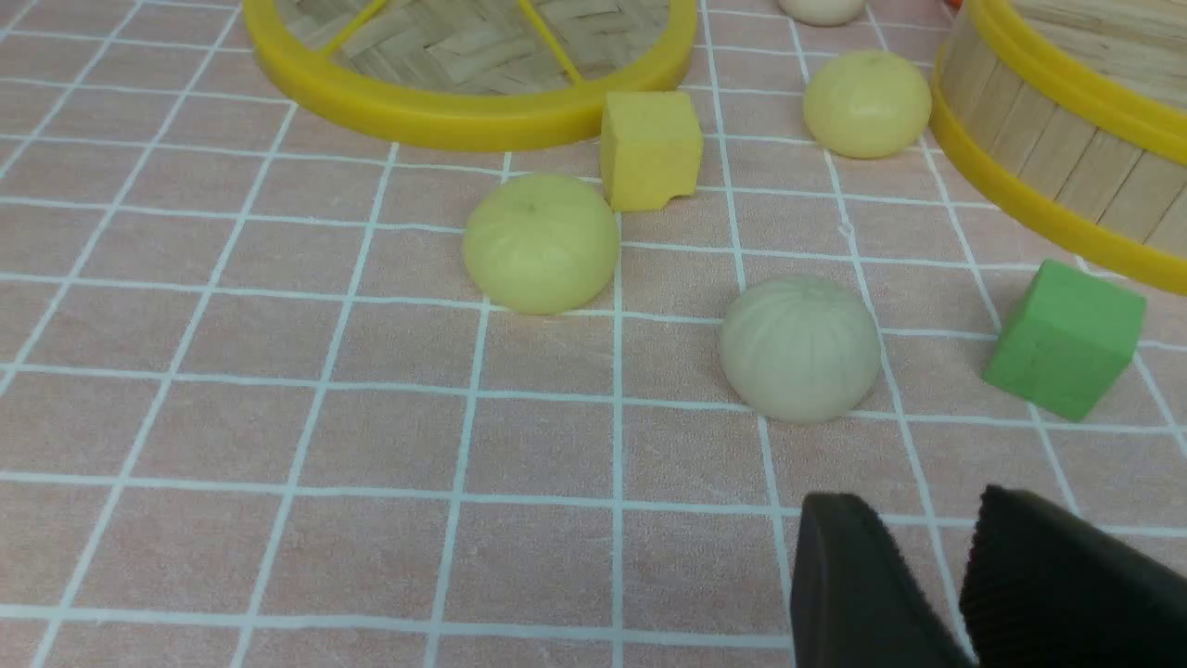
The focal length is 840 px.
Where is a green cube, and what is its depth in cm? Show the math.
Pixel: (1061, 360)
Edges: (1038, 405), (1098, 278)
Span in pixels = sqrt((1098 - 1038)^2 + (405 - 278)^2) = 140 px
Actual span ≈ 5.0 cm
Distance from the camera = focal length * actual span / span in pixels = 840 * 5.0 / 140 = 30.0 cm
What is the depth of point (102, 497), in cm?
24.1
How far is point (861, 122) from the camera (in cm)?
38.5
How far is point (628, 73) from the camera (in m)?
0.40
